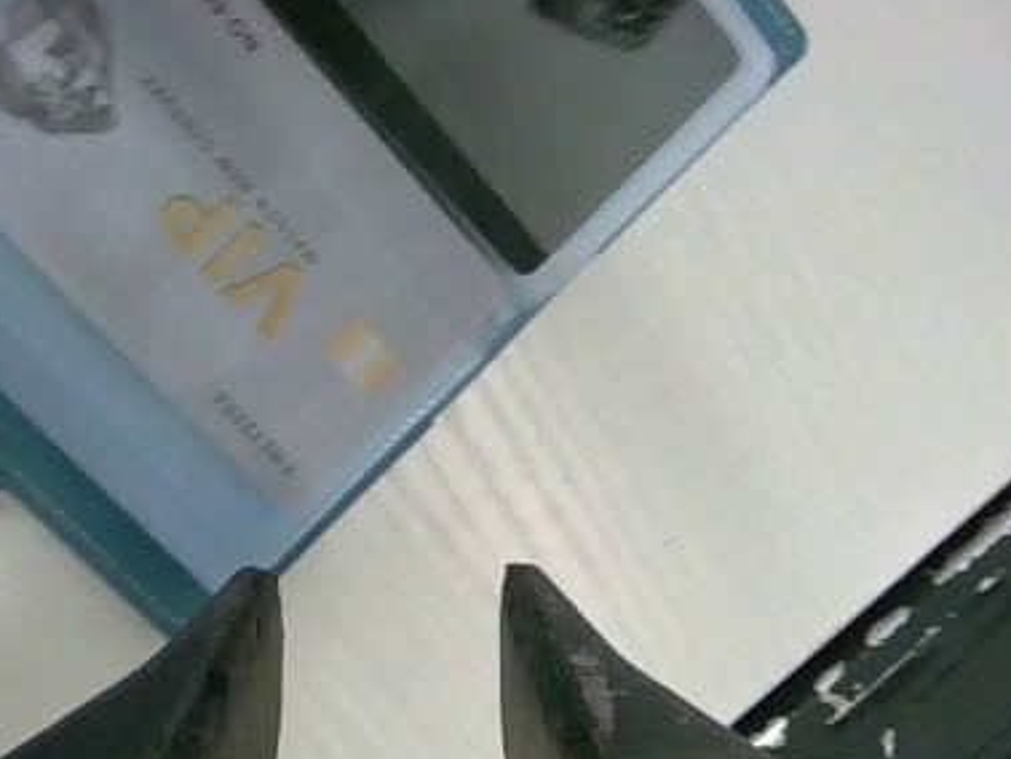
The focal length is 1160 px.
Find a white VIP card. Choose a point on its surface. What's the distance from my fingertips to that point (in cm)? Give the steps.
Where the fingertips would meet: pixel (389, 594), depth ≈ 14.9 cm
White VIP card: pixel (137, 124), depth ≈ 17.7 cm
Ahead = object depth - fingertip depth = 17.7 - 14.9 = 2.8 cm
Right of the fingertips ≈ -3.9 cm
Down from the fingertips ≈ -6.9 cm
Total distance = sqrt(ahead^2 + right^2 + down^2) = sqrt(2.8^2 + (-3.9)^2 + (-6.9)^2) = 8.4 cm
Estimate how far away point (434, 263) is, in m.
0.19
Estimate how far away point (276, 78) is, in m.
0.18
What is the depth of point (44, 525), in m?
0.19
